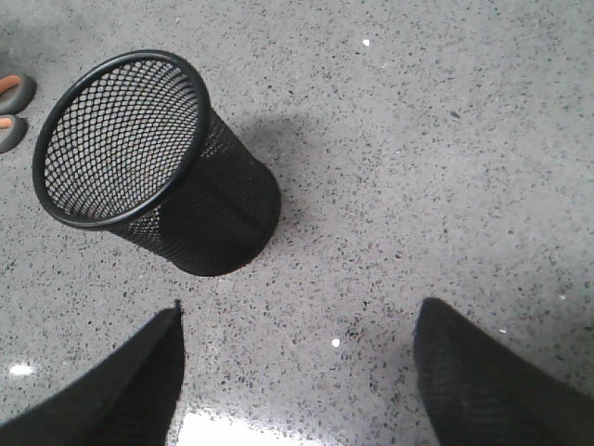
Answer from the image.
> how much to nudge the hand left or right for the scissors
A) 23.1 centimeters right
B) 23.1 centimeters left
B
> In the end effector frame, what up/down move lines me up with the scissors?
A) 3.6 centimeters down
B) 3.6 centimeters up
B
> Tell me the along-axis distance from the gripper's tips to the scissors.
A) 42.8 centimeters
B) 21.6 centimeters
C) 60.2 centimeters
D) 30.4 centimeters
D
